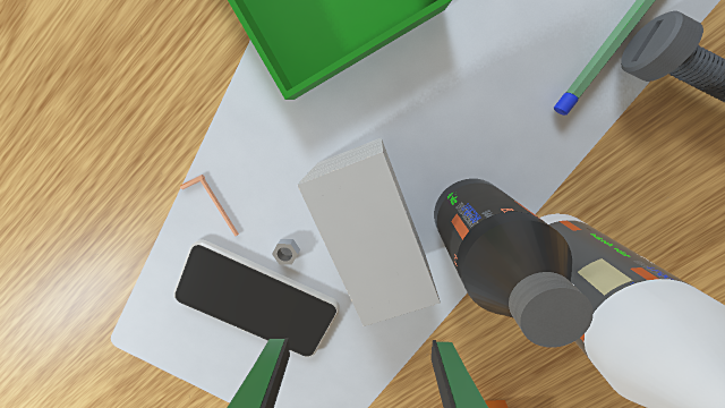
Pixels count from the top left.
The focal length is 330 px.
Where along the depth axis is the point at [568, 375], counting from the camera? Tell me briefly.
The point at [568, 375] sits 12 inches from the camera.

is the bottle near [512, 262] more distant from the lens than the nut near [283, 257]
Nope.

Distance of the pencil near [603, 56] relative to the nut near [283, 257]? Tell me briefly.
The real-world distance between the nut near [283, 257] and the pencil near [603, 56] is approximately 11 inches.

